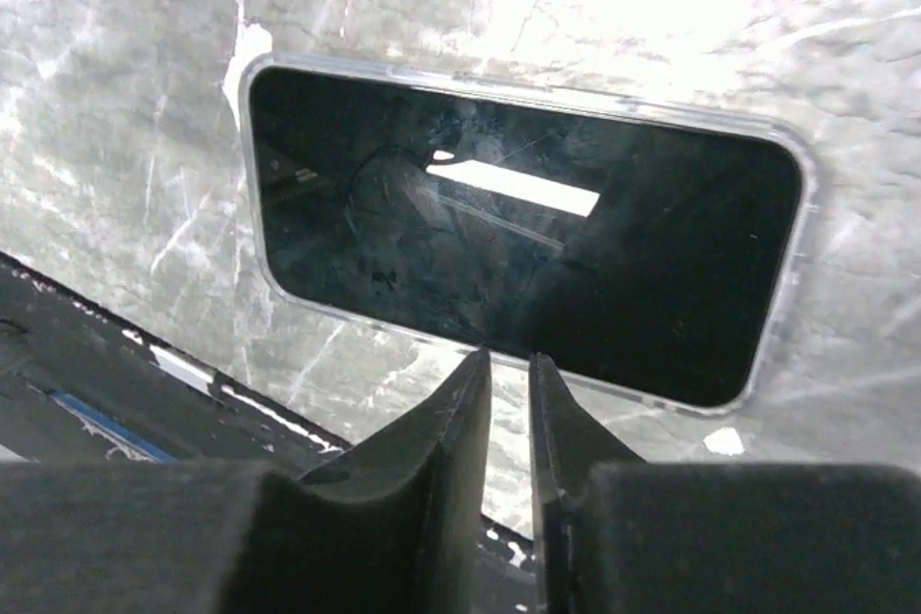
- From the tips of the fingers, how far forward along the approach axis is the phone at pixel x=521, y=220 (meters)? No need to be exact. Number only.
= 0.03
